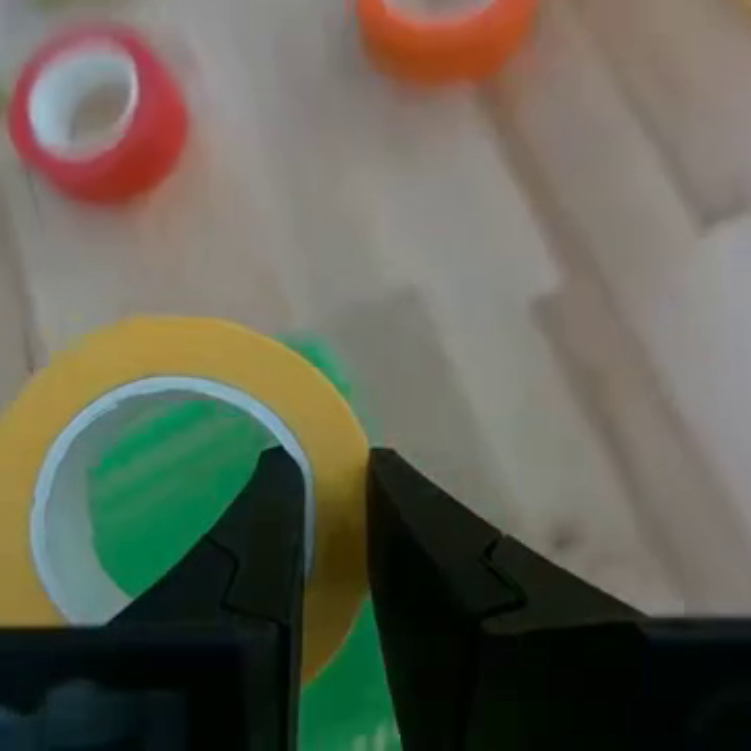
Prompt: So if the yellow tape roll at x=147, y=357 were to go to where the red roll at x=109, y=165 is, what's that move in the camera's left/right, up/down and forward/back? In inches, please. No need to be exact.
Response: left: 2 in, up: 3 in and forward: 5 in

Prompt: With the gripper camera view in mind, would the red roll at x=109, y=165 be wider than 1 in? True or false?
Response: true

